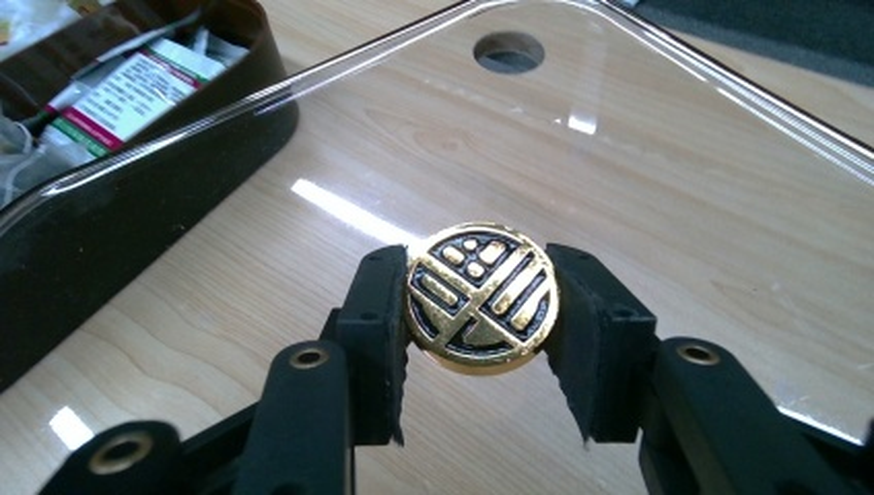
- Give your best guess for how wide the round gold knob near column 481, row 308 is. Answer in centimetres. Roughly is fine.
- Close to 3 cm.
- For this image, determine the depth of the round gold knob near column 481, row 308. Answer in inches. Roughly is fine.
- About 3 in.
